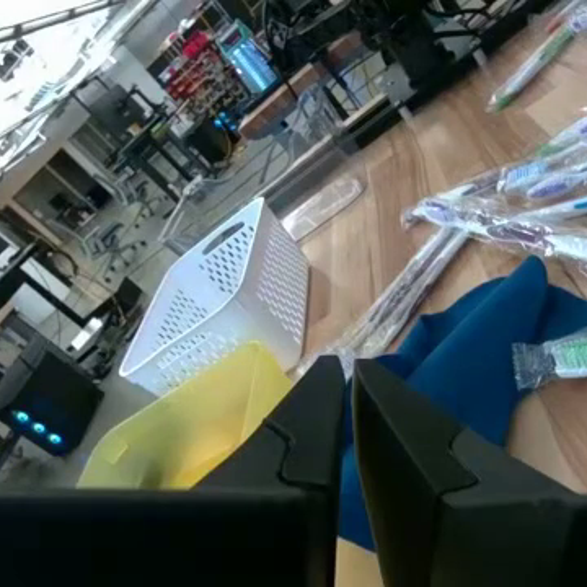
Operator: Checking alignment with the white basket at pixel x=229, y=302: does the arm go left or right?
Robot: Left
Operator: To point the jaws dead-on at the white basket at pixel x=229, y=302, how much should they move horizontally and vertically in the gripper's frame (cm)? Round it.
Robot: Left by 7 centimetres; down by 9 centimetres
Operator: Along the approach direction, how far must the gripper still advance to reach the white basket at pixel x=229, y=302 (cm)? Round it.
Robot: 29 centimetres
